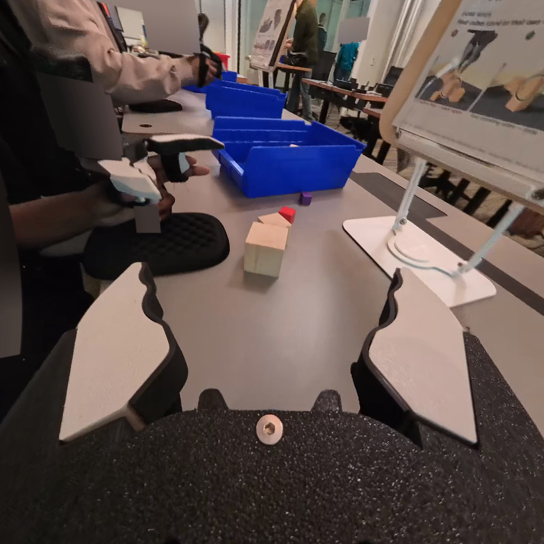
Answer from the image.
Quick one: depth of pixel <254, 278>? Roughly is fine. Answer: 31 cm
Quick one: depth of pixel <41, 205>? Roughly is fine. Answer: 30 cm
Quick one: depth of pixel <495, 104>? Roughly is fine. Answer: 25 cm
Quick one: depth of pixel <471, 153>? Roughly is fine. Answer: 27 cm
Quick one: depth of pixel <32, 223>? Roughly is fine. Answer: 30 cm
Quick one: depth of pixel <425, 150>? Roughly is fine. Answer: 31 cm
Range to pixel <370, 375>? Roughly is fine. Answer: 7 cm
